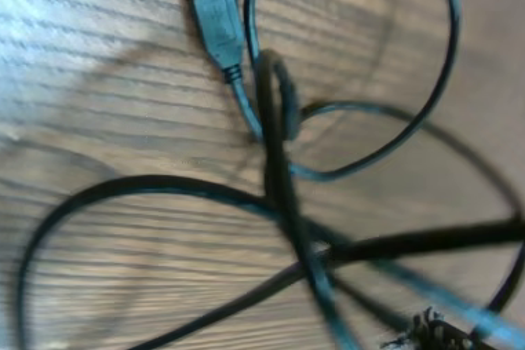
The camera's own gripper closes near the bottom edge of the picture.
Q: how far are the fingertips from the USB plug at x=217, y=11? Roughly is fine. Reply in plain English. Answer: Distance from the fingertips to the USB plug at x=217, y=11: 12 cm.
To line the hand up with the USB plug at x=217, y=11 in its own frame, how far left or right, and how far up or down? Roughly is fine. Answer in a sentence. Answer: Go 1 cm to the right and 6 cm up.
